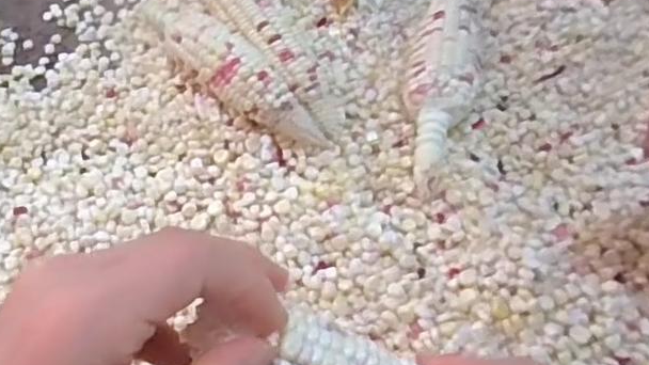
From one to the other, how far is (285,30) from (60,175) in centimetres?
20.1

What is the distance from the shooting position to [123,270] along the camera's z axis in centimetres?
16.9

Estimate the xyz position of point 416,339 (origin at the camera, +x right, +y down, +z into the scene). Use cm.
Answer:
(5.4, 9.5, 41.4)

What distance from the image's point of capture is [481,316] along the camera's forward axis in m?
0.423

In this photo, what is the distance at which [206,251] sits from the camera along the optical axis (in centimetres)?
17.9

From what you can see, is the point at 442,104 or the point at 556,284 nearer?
the point at 556,284

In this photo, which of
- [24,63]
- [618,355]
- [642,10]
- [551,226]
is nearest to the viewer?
[618,355]

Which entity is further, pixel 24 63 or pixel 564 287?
pixel 24 63

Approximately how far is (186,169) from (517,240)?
0.744 ft

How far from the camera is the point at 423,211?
47.5cm

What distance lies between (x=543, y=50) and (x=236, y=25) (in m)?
0.245

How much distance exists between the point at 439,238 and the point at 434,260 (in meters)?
0.016

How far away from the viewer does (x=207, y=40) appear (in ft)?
1.571

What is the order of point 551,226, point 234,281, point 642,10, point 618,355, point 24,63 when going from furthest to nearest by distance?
1. point 642,10
2. point 24,63
3. point 551,226
4. point 618,355
5. point 234,281

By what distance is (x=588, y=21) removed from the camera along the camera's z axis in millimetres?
599

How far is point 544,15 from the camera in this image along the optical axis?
593 mm

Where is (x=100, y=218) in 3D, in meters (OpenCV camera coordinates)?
(-0.154, 0.024, 0.440)

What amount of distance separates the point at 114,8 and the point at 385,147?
0.276 metres

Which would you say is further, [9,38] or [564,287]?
[9,38]

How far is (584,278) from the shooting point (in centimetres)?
45.4

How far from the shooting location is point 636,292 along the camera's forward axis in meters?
0.465

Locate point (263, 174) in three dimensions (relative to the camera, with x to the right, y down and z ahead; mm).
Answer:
(-44, -5, 470)

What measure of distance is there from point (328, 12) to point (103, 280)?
452mm
